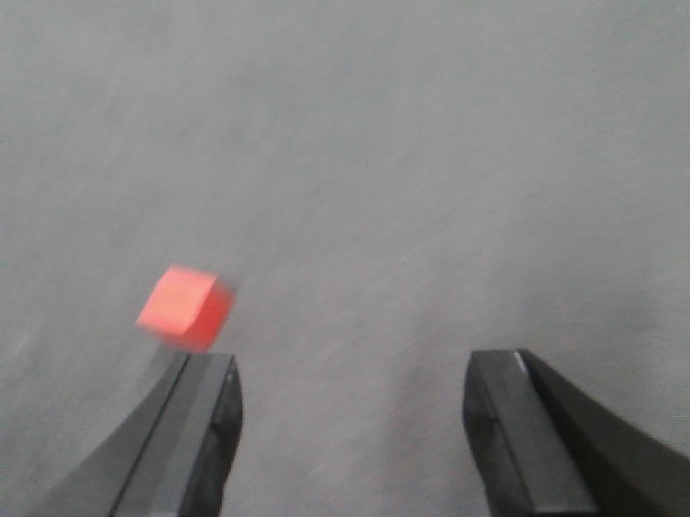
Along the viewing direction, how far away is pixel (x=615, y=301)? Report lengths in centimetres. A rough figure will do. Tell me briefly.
The distance from the camera to pixel (x=615, y=301) is 34 cm.
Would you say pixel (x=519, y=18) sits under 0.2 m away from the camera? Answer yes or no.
No.
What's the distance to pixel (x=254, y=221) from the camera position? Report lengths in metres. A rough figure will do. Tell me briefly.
Pixel (x=254, y=221) is at a depth of 0.41 m.
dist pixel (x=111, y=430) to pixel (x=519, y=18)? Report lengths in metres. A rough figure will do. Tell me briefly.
As the crow flies, pixel (x=111, y=430) to pixel (x=519, y=18) is 0.47 m.
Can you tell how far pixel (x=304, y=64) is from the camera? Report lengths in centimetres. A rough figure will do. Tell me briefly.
The z-distance from the camera to pixel (x=304, y=64) is 49 cm.
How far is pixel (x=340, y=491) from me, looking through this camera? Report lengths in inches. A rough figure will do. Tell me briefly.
The estimated depth of pixel (x=340, y=491) from the camera is 12 in.
